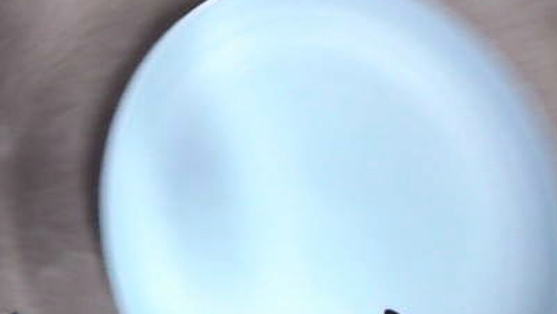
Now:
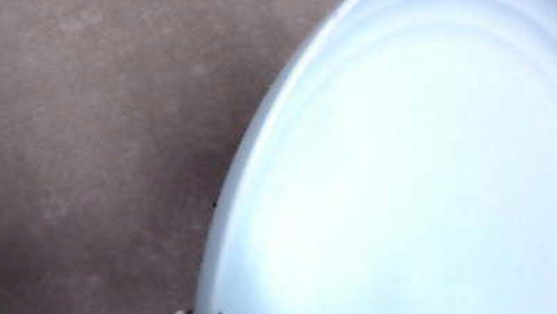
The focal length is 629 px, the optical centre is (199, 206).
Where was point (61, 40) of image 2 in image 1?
out of view
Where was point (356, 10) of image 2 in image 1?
moved
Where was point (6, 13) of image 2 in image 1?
out of view
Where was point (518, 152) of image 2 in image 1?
out of view
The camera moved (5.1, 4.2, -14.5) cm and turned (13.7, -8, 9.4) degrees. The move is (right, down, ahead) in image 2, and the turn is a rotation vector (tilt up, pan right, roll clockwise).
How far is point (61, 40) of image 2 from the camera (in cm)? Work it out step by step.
Match in image 1: out of view, so can't triangulate
Depth ≈ 44.4 cm
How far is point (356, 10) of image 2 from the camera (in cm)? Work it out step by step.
Match in image 1: it moved, so can't triangulate
Depth ≈ 15.4 cm
